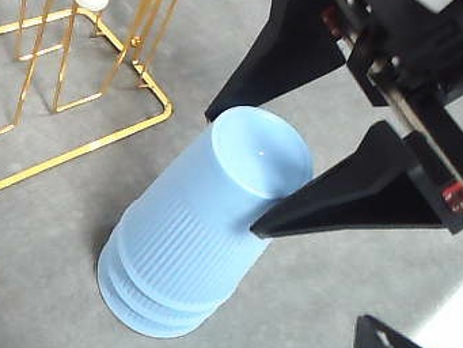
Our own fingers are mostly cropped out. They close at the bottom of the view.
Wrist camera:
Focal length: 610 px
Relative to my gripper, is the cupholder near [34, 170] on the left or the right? Left
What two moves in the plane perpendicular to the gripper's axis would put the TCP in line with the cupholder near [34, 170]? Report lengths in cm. Left by 9.5 centimeters, down by 7.0 centimeters
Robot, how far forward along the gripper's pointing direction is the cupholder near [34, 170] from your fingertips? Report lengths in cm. Around 31.3 centimeters
